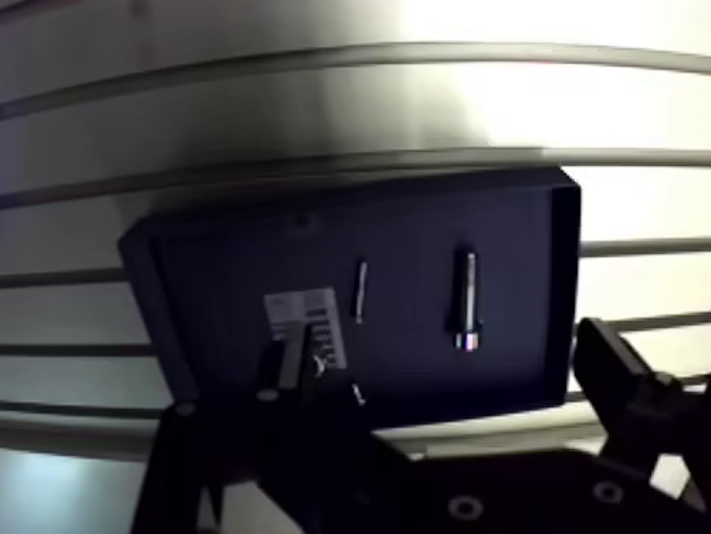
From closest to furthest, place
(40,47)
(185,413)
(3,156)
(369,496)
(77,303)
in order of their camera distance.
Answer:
(369,496), (185,413), (40,47), (3,156), (77,303)

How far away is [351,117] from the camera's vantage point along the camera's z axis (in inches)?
9.43

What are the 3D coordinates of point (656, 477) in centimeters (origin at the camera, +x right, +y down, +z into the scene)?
(22.1, 15.4, 33.3)

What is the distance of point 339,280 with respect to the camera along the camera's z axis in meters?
0.27

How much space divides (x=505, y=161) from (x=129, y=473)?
1.002 ft

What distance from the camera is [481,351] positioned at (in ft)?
0.94

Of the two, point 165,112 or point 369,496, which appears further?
point 165,112

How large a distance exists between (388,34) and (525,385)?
0.654 feet

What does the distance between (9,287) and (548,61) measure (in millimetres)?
323

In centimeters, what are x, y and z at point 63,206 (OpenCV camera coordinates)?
(-15.5, -3.2, 25.9)

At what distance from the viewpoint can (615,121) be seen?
236mm

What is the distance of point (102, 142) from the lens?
244 mm

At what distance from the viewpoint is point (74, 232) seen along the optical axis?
0.871 feet

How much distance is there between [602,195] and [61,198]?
282 mm

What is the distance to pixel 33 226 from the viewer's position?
0.26m

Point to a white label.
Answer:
(304, 313)

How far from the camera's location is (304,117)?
240 millimetres
